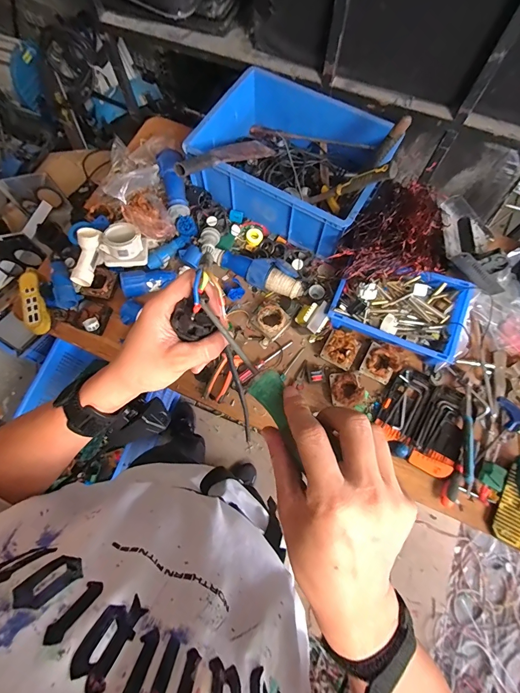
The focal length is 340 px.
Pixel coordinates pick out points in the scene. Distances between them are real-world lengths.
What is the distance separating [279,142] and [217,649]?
3.838 ft

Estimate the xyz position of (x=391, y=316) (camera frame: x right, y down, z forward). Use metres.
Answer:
(0.319, -0.073, 0.815)

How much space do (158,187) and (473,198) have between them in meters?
1.240

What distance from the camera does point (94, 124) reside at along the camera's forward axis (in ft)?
5.299

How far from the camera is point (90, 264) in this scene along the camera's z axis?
0.869 meters

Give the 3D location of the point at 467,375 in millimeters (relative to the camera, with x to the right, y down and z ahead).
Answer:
(517, 71, 835)

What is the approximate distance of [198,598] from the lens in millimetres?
286

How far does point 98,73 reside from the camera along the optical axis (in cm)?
144.3

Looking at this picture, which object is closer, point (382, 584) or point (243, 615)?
point (382, 584)

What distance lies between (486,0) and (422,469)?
41.66 inches

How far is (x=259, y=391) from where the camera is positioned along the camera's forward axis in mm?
249

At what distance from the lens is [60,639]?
20.1cm

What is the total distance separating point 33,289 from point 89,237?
233mm

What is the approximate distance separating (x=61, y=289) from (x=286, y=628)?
872 mm

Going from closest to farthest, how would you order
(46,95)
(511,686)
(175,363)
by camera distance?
(175,363)
(511,686)
(46,95)

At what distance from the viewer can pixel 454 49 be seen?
2.690 ft

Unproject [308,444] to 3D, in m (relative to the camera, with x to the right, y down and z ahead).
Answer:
(0.029, 0.059, 0.204)

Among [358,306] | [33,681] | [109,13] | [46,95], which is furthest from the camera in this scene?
[46,95]

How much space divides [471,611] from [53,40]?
2.944 m

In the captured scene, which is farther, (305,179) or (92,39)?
(92,39)

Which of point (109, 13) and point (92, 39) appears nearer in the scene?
point (109, 13)

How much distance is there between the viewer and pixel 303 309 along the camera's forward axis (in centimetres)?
87.8

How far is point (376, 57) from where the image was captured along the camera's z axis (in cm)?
87.5
